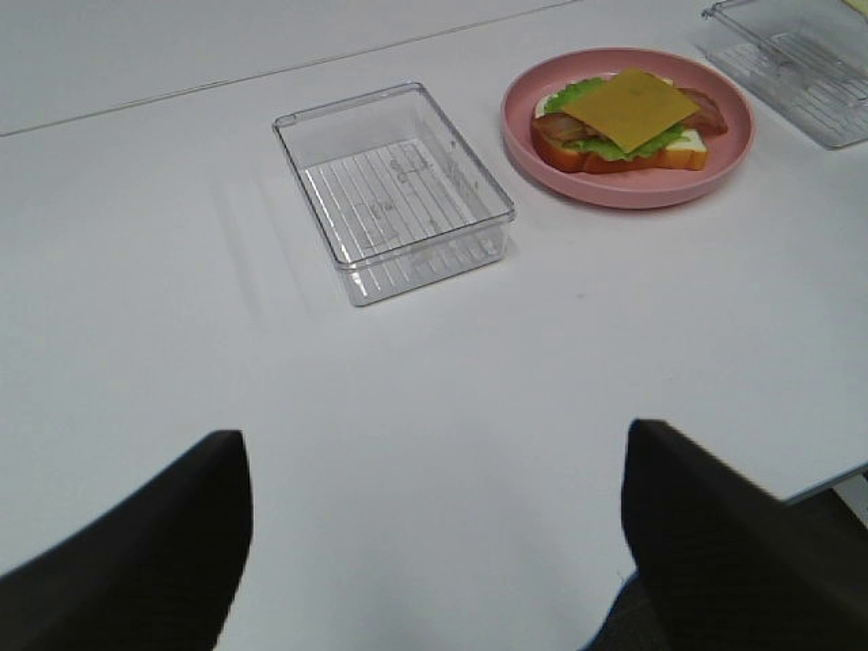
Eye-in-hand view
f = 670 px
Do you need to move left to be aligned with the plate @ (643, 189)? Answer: nope
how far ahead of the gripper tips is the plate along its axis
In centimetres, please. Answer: 40.6
